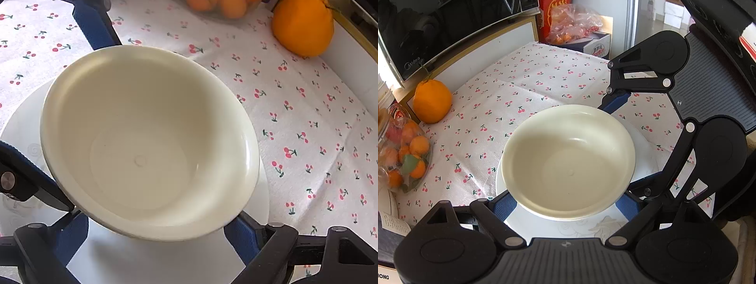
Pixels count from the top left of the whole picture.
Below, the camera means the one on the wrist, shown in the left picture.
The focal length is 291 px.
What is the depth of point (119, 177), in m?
0.141
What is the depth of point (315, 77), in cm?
36.7
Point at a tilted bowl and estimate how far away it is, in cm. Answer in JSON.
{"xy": [148, 141], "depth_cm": 15.7}
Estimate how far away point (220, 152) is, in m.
0.148
